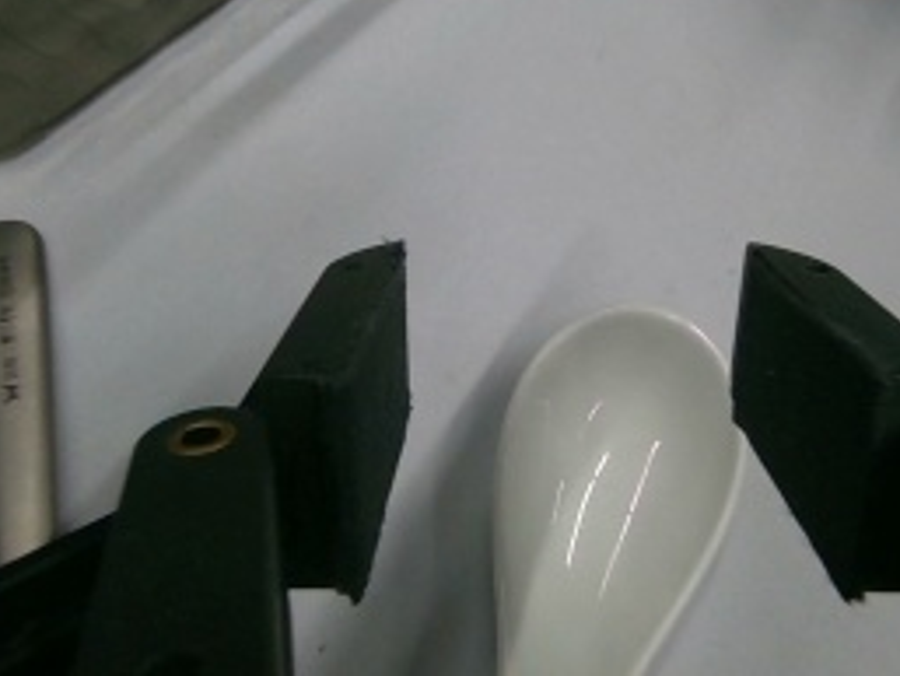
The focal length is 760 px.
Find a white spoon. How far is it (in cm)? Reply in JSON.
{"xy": [614, 474], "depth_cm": 14.7}
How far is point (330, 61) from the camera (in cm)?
18.6
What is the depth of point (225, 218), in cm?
15.7
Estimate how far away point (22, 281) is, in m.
0.137
